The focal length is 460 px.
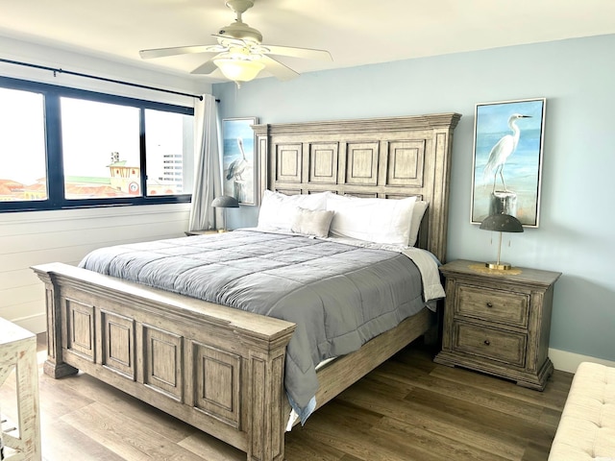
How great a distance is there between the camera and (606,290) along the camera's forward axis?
333cm

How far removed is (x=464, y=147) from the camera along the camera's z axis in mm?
3861

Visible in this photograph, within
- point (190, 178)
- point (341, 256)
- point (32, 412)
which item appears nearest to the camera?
point (32, 412)

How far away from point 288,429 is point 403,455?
630 mm

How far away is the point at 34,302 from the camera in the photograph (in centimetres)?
406

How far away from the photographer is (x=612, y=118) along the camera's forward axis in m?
3.24

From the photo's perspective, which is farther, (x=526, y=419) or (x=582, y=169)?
(x=582, y=169)

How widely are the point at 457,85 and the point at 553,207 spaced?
49.8 inches

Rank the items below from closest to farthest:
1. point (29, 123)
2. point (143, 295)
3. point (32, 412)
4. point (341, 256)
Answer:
point (32, 412) < point (143, 295) < point (341, 256) < point (29, 123)

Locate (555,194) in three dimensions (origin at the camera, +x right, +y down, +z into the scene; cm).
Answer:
(188, -27, 347)

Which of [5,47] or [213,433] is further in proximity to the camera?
[5,47]

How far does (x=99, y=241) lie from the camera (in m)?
4.51

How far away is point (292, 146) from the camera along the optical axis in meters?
4.79

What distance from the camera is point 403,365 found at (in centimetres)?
354

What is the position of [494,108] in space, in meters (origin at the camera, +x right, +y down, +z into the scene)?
(1.49, -0.97, 3.65)

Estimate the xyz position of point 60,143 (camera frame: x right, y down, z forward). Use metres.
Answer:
(-2.26, -0.79, 4.20)

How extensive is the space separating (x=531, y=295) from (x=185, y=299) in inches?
91.0

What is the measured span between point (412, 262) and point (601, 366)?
1.39m

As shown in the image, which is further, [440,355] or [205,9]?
[440,355]

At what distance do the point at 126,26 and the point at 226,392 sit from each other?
272 cm

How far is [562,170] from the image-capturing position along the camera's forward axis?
11.3 feet

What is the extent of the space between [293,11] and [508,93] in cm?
185

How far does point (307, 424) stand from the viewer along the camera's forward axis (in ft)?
8.72
